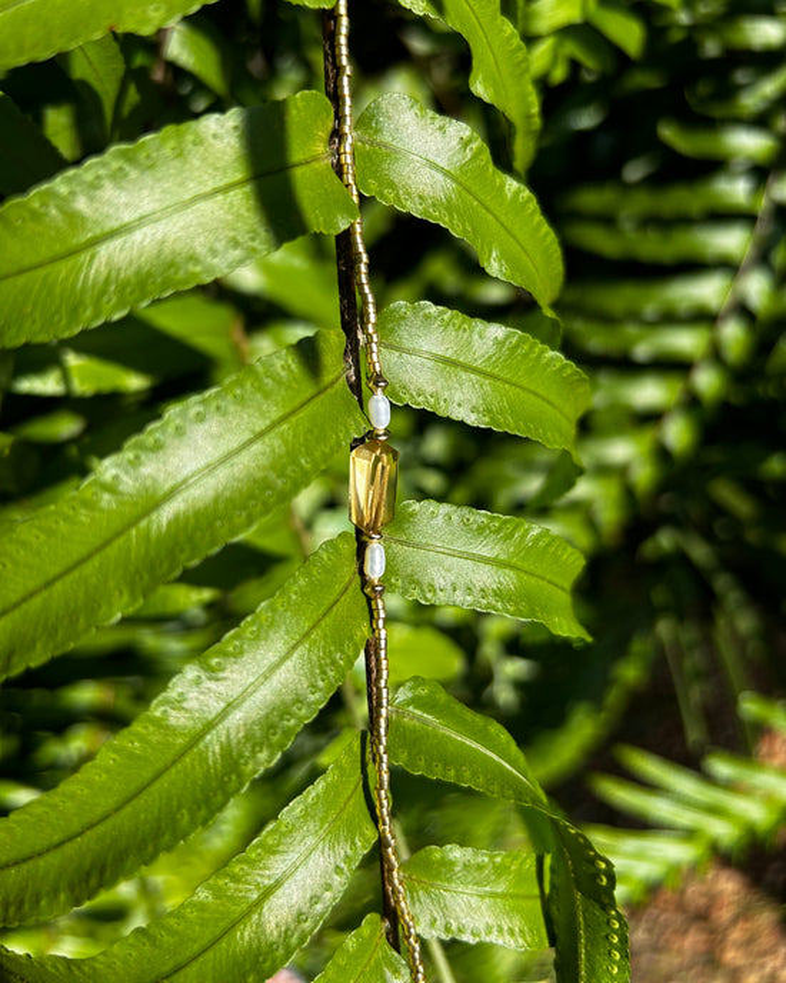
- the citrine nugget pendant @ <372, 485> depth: 220 mm
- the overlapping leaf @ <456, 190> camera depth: 230 mm
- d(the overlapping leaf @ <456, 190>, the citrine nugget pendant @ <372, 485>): 46 mm
